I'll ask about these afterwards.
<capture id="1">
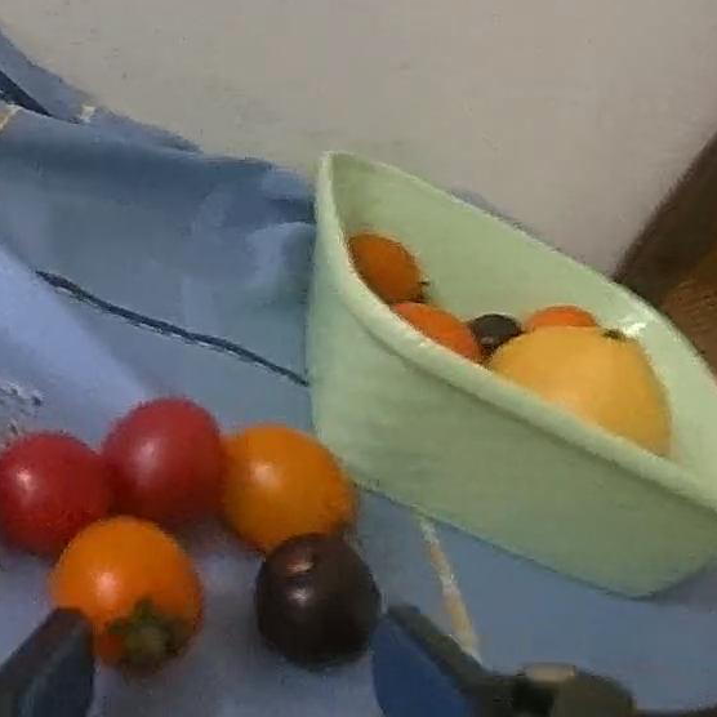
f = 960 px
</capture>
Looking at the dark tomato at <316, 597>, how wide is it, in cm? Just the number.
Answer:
2.7
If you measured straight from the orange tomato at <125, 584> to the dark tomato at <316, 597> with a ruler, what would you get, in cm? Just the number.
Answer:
4.5
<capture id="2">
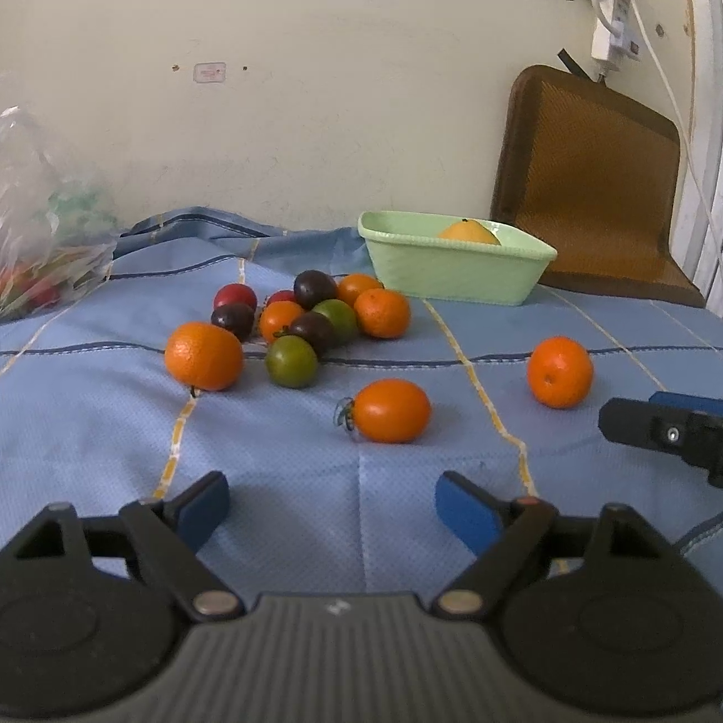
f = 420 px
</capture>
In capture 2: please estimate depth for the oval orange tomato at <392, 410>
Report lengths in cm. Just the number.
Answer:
17.5
